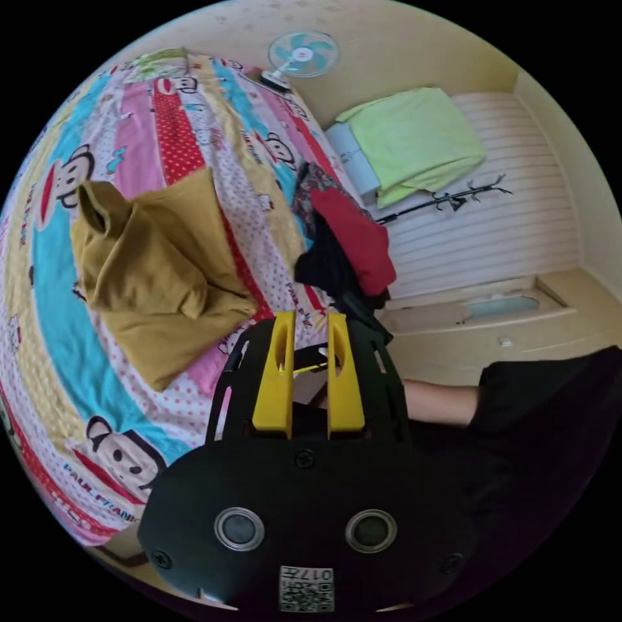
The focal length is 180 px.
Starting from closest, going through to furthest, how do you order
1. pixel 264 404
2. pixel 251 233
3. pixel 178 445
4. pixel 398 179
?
pixel 264 404 < pixel 178 445 < pixel 251 233 < pixel 398 179

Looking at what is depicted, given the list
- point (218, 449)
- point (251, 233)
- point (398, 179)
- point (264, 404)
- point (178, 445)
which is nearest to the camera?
point (218, 449)

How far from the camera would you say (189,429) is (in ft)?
0.717

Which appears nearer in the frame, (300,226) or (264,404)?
(264,404)

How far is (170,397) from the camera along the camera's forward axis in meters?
0.214

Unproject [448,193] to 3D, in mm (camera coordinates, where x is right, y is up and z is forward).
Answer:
(1224, 1126, 1165)

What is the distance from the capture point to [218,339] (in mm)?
268

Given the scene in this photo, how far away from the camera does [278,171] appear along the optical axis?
43.8cm

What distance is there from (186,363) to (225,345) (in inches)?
2.86

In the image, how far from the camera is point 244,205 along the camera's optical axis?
36.0 centimetres

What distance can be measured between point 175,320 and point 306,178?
559 millimetres

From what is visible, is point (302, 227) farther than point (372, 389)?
Yes

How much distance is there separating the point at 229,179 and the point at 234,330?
0.351m

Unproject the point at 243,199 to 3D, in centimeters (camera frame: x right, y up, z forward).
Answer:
(-16.5, 27.5, 35.8)

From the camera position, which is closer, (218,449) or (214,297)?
(218,449)

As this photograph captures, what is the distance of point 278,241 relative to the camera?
42.6 cm

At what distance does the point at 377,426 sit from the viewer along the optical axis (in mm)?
60

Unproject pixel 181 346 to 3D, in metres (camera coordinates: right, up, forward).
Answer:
(-0.193, -0.044, 0.223)

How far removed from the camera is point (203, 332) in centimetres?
24.8

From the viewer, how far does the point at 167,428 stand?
7.64 inches

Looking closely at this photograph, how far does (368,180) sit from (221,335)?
5.402 ft

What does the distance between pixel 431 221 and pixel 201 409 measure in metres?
2.089

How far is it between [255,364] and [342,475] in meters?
0.060
